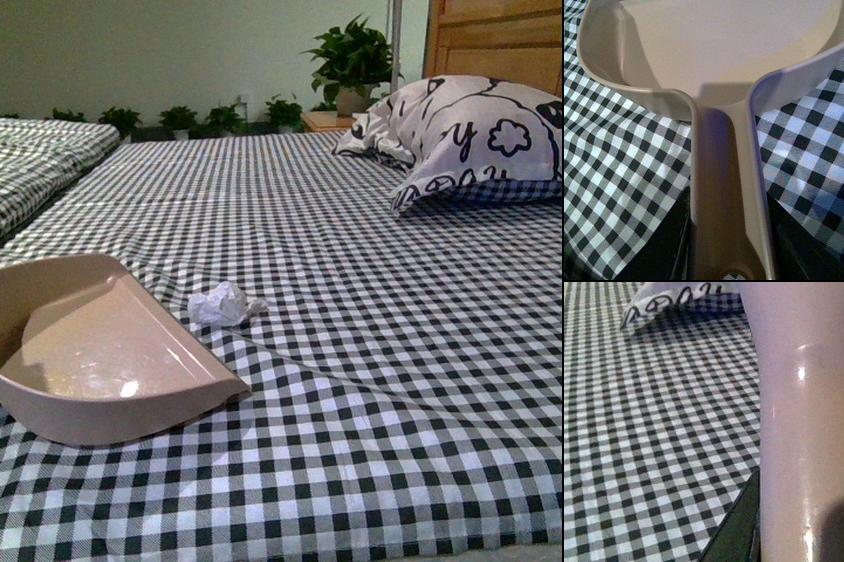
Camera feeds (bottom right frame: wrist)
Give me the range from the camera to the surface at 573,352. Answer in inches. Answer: Its depth is about 28.1 in.
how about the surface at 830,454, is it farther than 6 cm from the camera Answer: Yes
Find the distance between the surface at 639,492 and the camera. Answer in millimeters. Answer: The surface at 639,492 sits about 423 mm away.
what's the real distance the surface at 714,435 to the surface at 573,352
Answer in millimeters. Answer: Approximately 344 mm.
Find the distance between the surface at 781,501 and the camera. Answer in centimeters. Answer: Around 7.6 cm.
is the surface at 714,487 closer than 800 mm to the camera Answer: Yes
